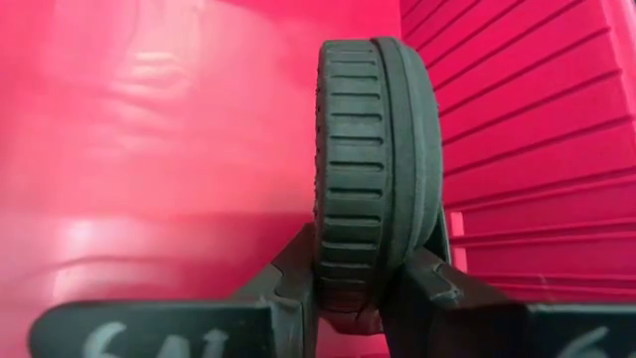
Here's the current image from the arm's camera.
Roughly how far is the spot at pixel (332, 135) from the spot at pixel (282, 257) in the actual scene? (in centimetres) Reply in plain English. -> Measured in 3D, the distance from the spot at pixel (332, 135) to the spot at pixel (282, 257) is 3.2cm.
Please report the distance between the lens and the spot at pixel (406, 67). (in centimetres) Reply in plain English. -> The spot at pixel (406, 67) sits 7.3cm from the camera.
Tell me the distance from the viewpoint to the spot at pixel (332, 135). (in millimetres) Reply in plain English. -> In camera coordinates, the spot at pixel (332, 135) has a depth of 66mm.
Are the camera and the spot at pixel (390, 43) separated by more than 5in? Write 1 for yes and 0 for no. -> 0
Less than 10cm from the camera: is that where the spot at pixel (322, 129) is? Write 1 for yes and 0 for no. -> 1
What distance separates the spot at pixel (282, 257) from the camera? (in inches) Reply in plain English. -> The camera sees the spot at pixel (282, 257) at a depth of 3.1in.
